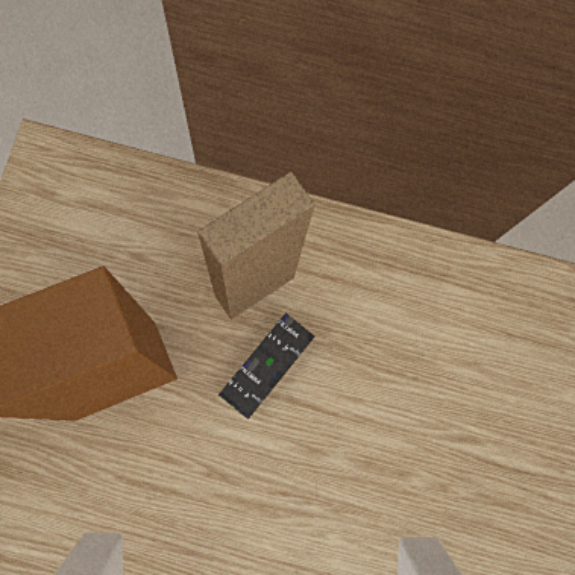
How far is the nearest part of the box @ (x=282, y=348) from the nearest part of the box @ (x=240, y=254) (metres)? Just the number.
0.023
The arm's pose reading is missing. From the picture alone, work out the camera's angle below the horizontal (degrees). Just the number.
76
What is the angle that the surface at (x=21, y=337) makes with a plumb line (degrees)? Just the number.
90
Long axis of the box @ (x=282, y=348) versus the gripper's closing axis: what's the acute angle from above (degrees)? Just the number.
52
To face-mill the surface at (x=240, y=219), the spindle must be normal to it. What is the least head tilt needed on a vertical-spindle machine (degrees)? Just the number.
0
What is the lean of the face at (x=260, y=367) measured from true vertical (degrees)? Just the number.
90
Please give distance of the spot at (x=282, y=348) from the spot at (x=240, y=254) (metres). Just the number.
0.163
